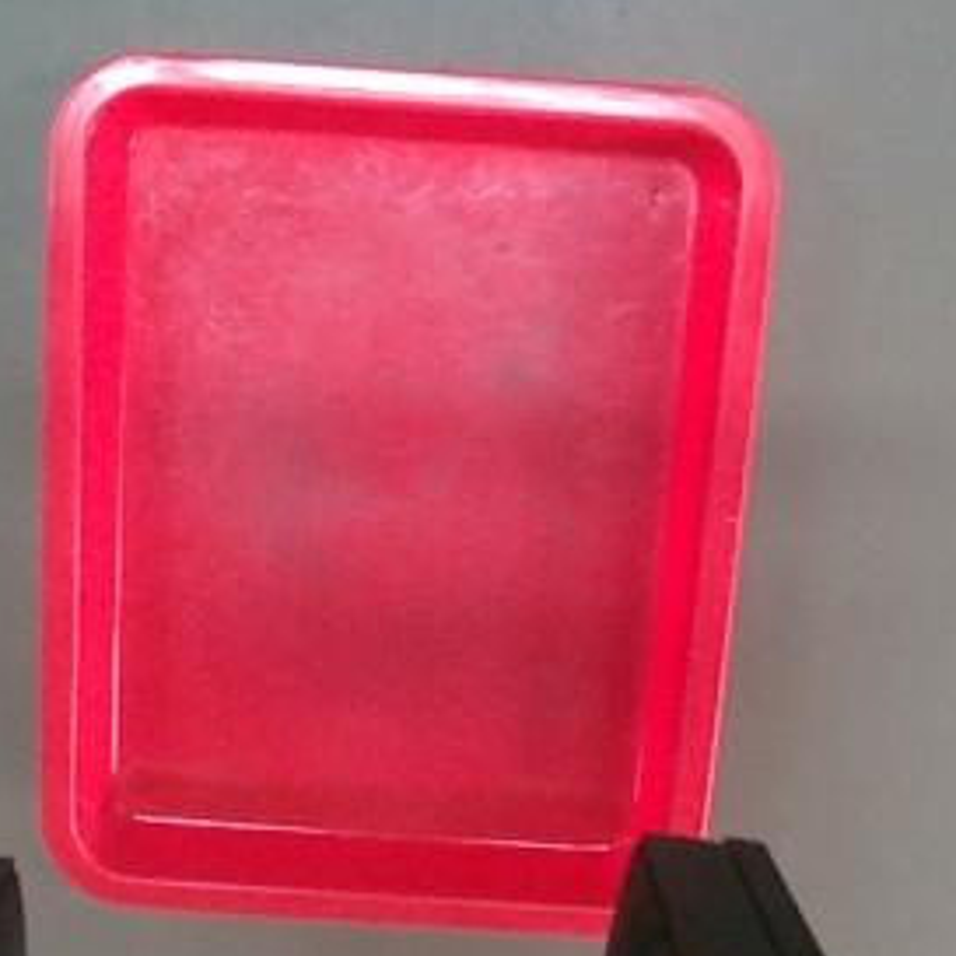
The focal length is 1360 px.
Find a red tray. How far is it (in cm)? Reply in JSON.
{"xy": [411, 341], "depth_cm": 52.7}
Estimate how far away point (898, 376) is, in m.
0.53
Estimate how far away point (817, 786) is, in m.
0.56
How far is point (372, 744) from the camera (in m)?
0.56
